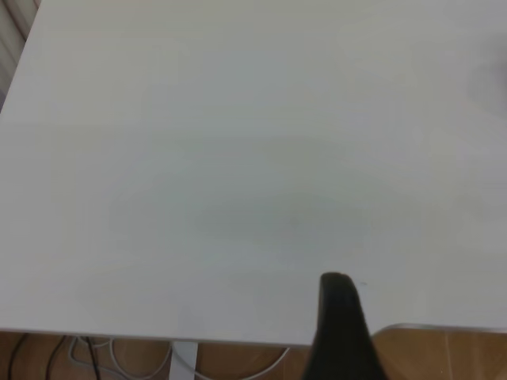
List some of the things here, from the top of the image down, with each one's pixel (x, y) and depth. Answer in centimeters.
beige curtain: [17, 17], 63.1 cm
white cable: [74, 360], 125.4 cm

